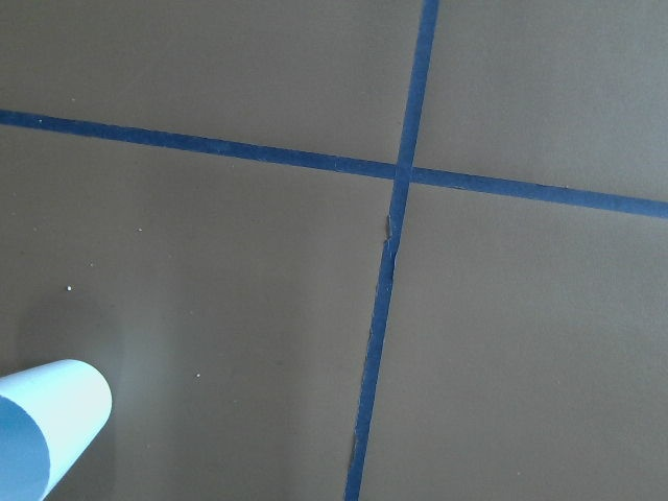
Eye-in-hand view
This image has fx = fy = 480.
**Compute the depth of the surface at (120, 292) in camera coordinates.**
333 millimetres, roughly.

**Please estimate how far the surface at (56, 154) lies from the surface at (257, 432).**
Roughly 235 millimetres in a straight line.

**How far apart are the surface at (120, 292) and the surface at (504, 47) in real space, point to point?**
Looks like 301 millimetres.

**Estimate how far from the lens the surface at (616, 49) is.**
The depth is 301 millimetres.

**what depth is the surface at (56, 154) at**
It's roughly 327 millimetres from the lens.

